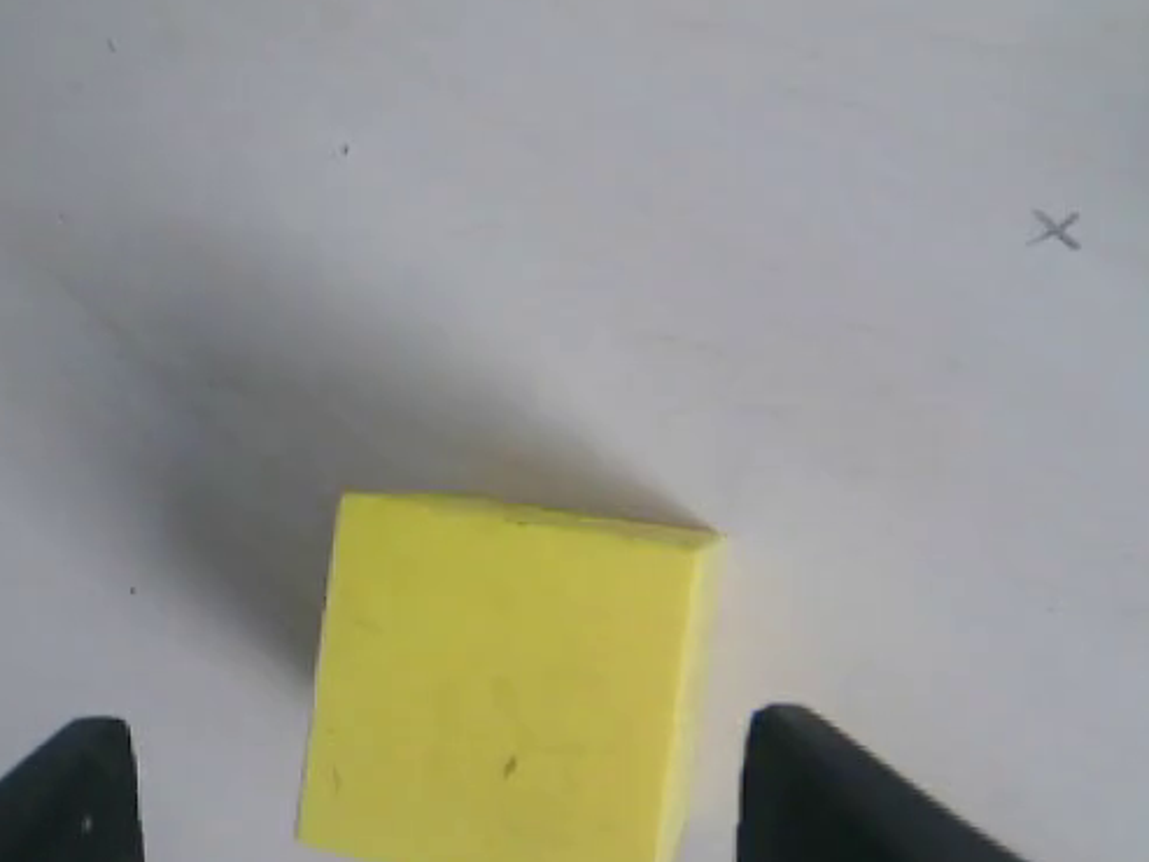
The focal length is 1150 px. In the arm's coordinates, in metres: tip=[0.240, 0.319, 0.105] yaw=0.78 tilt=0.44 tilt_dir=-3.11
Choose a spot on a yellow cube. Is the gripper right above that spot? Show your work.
Yellow cube: pixel (513, 648)
Where the gripper would land: (561, 669)
Gap right in the image ≈ -0.009 m
Gap up in the image ≈ 0.003 m
Image right, in the arm's axes = (cos(yaw), sin(yaw)) = (cos(0.78), sin(0.78)) = (0.711, 0.703)
Image up, in the arm's axes = (-sin(yaw), cos(yaw)) = (-0.703, 0.711)
Move = gap right × image right + gap up × image up = -0.009 × (0.711, 0.703) + 0.003 × (-0.703, 0.711) = (-0.009, -0.004) m
New position = tip + move = (0.240, 0.319) + (-0.009, -0.004) = (0.231, 0.315) m
Length of the move = √((-0.009)² + (-0.004)²) = 0.010 m
Lined up (within 0.02 m)? 0.010 < 0.02, so yes
